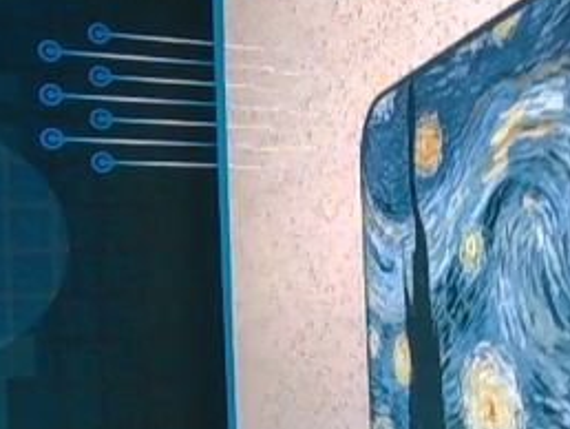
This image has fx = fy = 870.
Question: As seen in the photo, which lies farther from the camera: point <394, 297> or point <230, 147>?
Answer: Point <230, 147>.

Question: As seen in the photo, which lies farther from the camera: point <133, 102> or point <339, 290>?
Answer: Point <133, 102>.

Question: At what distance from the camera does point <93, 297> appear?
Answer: About 76.0 centimetres.

